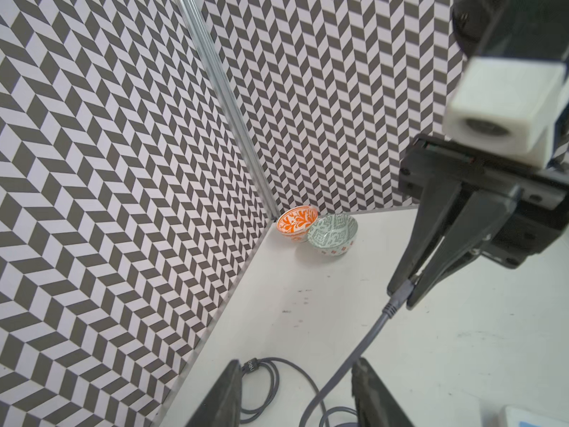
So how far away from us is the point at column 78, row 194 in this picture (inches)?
About 13.3 in

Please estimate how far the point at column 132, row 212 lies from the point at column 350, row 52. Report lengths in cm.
About 52.8 cm

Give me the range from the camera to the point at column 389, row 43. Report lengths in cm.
About 50.9 cm

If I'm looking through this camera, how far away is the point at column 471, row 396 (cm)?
About 27.6 cm

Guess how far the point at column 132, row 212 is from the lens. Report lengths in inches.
About 15.8 in

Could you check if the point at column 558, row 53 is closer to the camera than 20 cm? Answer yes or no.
Yes

